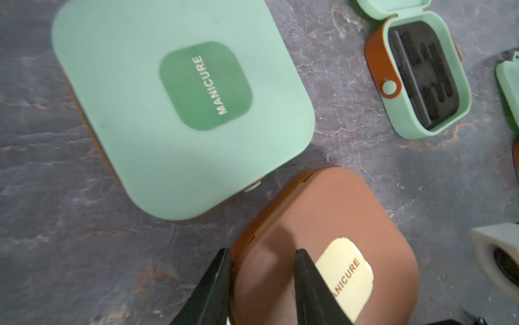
- In the photo, does the label at <202, 77> lie right or left of the black insert at <417, 51>?
- left
- Horizontally in the photo, is the path from the brown case at <327, 207> to the mint case at <195, 104> to the right or to the left?
- left
- vertically in the picture, does the label at <202, 77> go down or up to reach the brown case at <327, 207>?
- down
- Considering only the vertical axis of the image, is the brown case at <327, 207> down or up from the black insert at <417, 51>?
- down
- The mint case at <195, 104> is the goal: which vertical direction on screen gets the black insert at <417, 51> there?
- down
- Which way, closer to the camera or farther from it, must the mint case at <195, 104> be carried to arrive at the black insert at <417, 51>?
- farther
- How does the brown case at <327, 207> compare with the black insert at <417, 51> in distance from the camera? Answer farther or closer.
- closer
- To get the label at <202, 77> over to the black insert at <417, 51>, would it have to move closer to the camera or farther from the camera?
- farther
